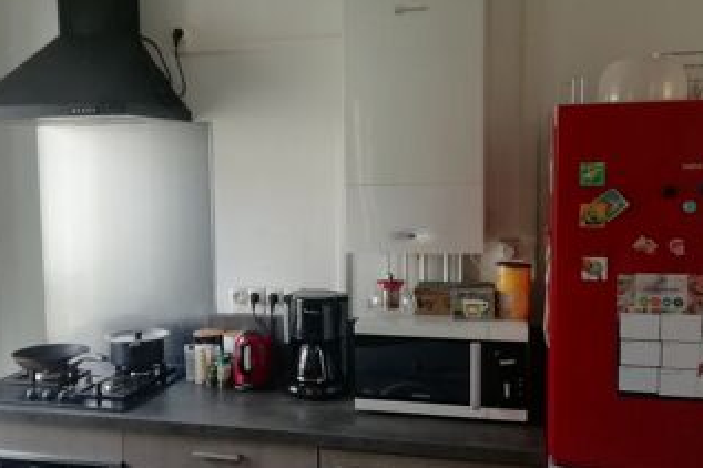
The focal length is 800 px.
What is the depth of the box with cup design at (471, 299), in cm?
238.7
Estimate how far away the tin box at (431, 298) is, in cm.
243.6
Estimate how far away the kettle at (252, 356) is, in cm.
265.9
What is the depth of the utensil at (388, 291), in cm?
249.5
